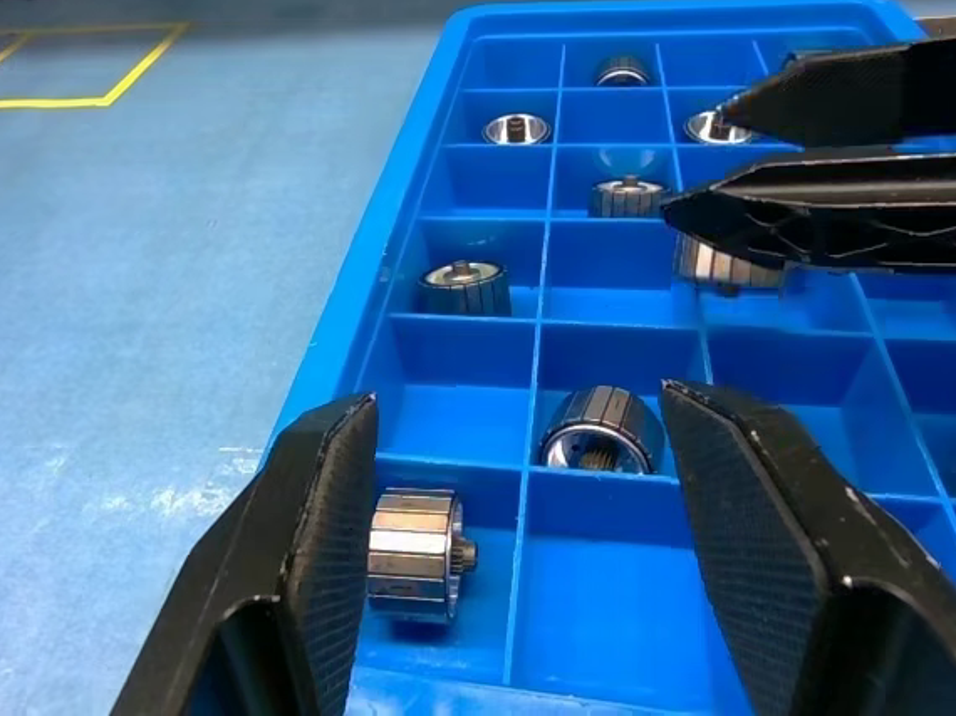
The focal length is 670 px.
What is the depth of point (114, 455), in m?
0.26
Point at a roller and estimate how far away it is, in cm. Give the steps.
Pixel: (415, 552)
Opposite edges: (416, 621), (428, 491)
Apparent size = sqrt((428 - 416)^2 + (621 - 491)^2) = 131 px
Real size ≈ 3.1 cm
Distance from the camera = focal length * real size / apparent size = 670 * 3.1 / 131 = 15.9 cm
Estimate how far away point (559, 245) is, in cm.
24.6
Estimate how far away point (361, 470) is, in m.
0.09
